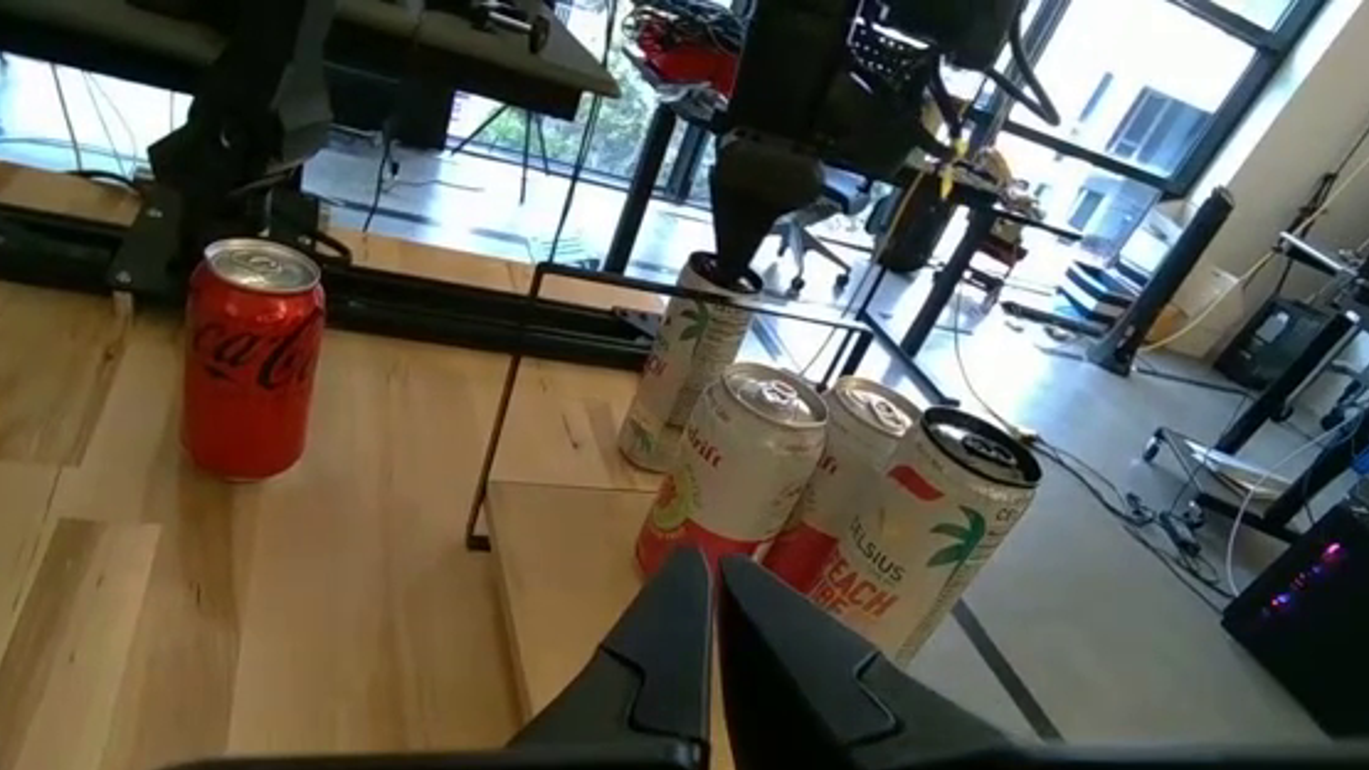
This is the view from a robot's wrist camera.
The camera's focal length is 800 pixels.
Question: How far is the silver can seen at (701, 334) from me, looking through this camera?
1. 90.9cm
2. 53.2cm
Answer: 2

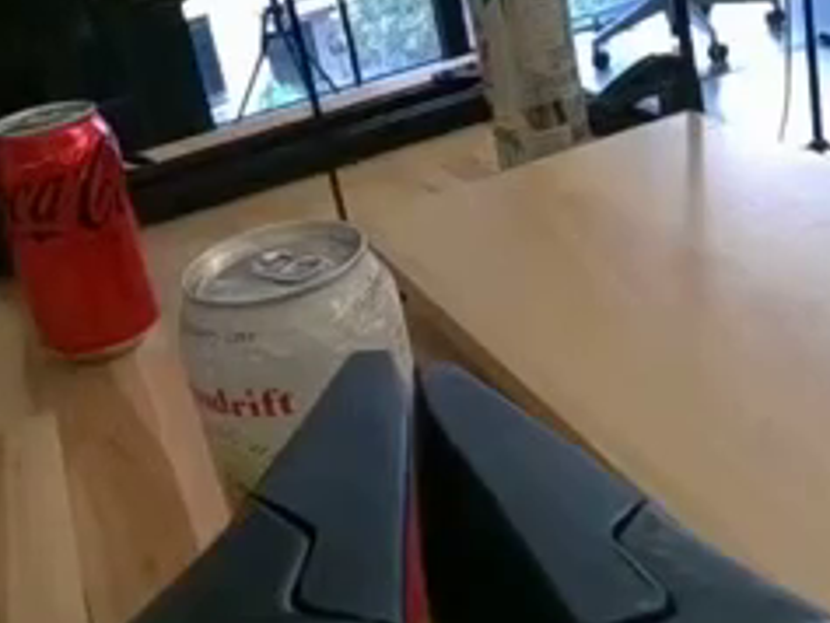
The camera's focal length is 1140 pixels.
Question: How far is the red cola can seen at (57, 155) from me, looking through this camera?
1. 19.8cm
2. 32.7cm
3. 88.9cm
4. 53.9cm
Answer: 4

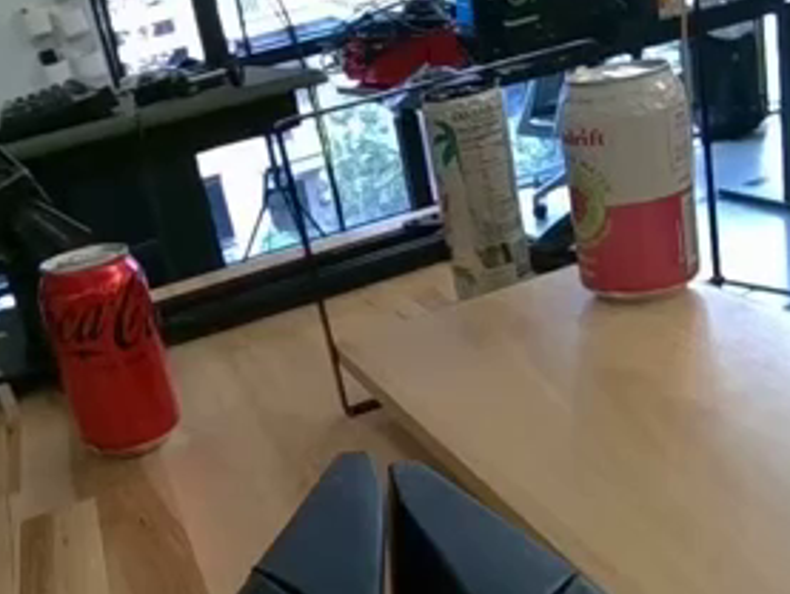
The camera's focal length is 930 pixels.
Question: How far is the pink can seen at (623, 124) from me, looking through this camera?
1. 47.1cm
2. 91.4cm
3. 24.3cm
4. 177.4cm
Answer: 1

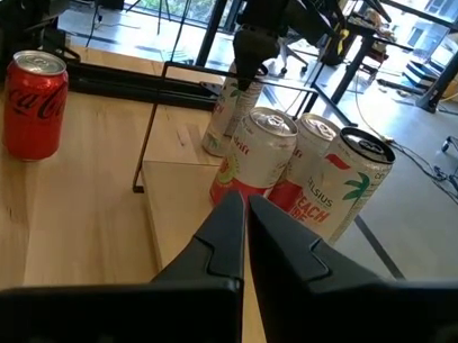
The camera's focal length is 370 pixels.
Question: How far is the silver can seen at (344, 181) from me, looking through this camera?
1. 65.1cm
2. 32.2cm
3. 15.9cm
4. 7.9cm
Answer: 2

